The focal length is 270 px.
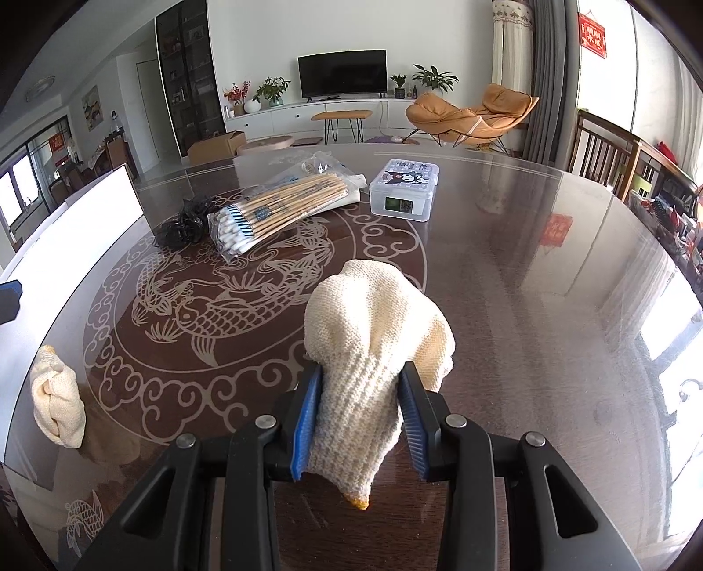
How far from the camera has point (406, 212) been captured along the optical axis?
24.3 cm

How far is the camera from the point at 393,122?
2.188 metres

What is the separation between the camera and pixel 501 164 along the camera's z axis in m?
0.382

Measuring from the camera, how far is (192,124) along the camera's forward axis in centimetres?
233.1

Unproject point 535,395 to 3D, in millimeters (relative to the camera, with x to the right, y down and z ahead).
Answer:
(104, 54, 125)

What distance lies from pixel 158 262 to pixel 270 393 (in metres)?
0.215

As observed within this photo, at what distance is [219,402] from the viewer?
134mm

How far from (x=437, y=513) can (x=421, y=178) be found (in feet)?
0.880

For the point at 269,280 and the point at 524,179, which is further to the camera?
the point at 524,179

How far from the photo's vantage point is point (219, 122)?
2.341 m

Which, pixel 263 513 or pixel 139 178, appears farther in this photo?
pixel 139 178

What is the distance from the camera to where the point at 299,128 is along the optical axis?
7.643 feet

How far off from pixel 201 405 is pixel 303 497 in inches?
3.14

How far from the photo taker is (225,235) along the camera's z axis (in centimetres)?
21.4

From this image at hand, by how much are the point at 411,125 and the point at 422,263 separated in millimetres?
2647

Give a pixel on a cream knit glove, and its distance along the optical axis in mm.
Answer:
(374, 347), 114 mm

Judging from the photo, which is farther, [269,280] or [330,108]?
[330,108]

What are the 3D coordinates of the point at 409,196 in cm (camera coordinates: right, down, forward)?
(4.9, -9.6, 23.1)
